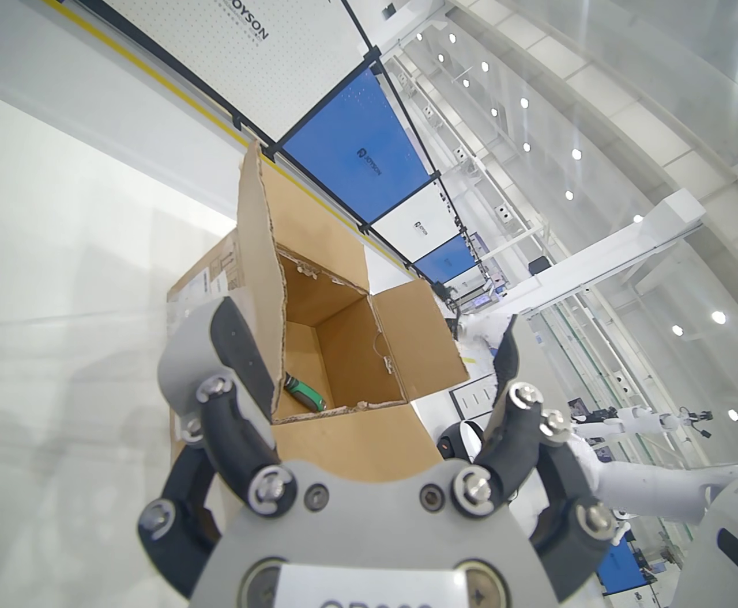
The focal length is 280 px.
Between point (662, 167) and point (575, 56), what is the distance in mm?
2500

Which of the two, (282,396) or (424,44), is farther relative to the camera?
(424,44)

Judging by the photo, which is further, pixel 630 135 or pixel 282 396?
pixel 630 135

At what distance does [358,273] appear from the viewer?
567mm

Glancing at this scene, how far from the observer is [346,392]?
54.9cm

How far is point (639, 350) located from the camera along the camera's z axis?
514.9 cm

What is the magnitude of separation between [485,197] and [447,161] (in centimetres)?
120.2

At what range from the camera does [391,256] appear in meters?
3.905

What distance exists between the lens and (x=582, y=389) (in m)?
5.722

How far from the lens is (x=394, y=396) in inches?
19.67

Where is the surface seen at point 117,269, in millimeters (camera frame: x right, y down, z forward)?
(-337, -46, 344)

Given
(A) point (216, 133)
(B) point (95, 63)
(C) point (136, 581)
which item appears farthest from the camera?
(A) point (216, 133)

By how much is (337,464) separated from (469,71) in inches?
317.83

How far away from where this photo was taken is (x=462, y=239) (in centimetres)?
414.0

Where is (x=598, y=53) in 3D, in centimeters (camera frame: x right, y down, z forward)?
(372.0, -418.1, 405.5)

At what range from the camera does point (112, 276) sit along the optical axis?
33.5 cm

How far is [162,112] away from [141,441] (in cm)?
195.7

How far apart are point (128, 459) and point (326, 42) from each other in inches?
94.23

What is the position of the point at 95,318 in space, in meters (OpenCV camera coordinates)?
(-0.321, 0.017, 0.299)

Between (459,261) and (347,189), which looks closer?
(347,189)

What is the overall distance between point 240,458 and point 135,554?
0.313m

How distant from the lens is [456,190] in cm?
632.2

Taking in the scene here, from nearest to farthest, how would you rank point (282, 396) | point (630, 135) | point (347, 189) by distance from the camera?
1. point (282, 396)
2. point (347, 189)
3. point (630, 135)
